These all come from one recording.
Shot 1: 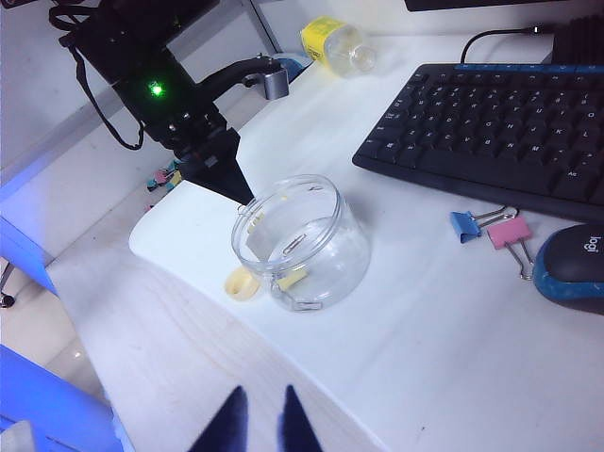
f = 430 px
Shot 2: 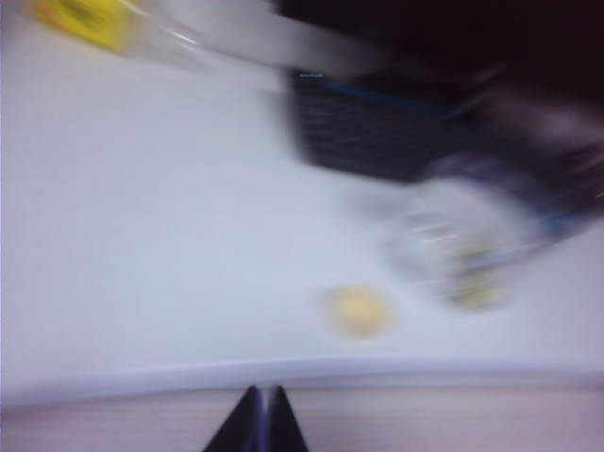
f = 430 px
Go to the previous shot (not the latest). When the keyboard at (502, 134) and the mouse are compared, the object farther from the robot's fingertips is the keyboard.
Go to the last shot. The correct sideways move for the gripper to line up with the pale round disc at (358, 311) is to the right.
